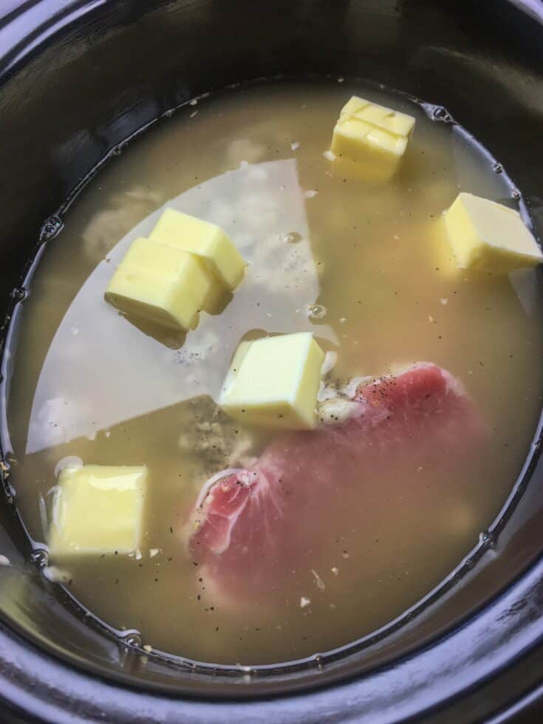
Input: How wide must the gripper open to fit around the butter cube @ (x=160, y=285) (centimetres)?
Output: 3.8cm
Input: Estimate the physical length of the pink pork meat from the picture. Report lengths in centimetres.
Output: 12.2cm
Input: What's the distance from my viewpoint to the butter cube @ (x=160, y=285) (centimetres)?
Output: 43.1cm
